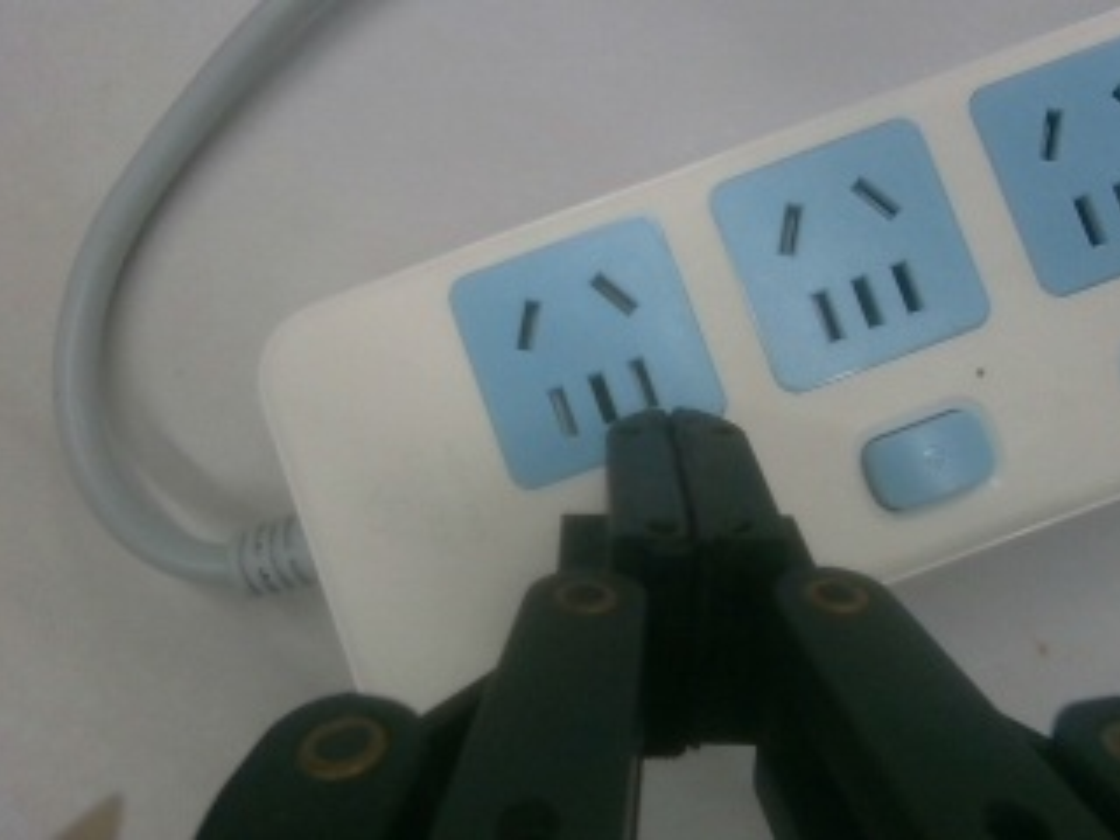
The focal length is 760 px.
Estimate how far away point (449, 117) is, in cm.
15.0
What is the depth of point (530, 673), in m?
0.06
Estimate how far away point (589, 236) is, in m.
0.12
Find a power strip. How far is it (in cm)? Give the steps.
Location: (803, 330)
Edge pixels: (746, 144), (902, 576)
Size in the image = √((902 - 746)² + (576 - 144)²) = 459 px
Real size ≈ 6.9 cm
Distance = focal length · real size / size in the image = 760 · 6.9 / 459 = 11.4 cm
